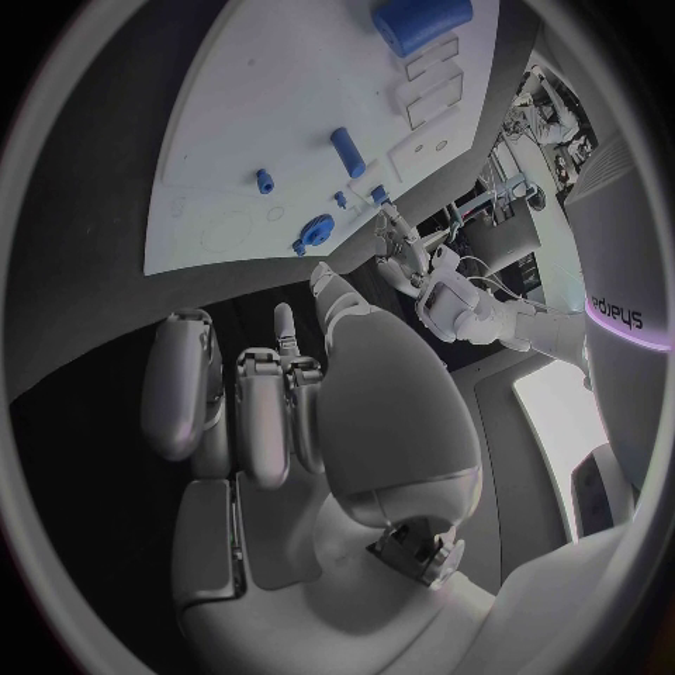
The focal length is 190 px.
Distance (the point at [236, 231], the point at [328, 190]) (centimeters) ... 12.6
sensor-to-point at [328, 190] distance (centimeters) ... 22.7
camera depth of the point at [236, 231] (centimeters) ... 19.6
distance camera to the point at [478, 162] (centimeters) ... 32.2
depth to the point at [331, 183] (centimeters) ... 21.5
depth of the point at [310, 238] (centimeters) ... 29.9
depth reading for the point at [249, 235] (centimeters) ... 21.9
the point at [255, 137] distance from lens (centimeters) ... 9.7
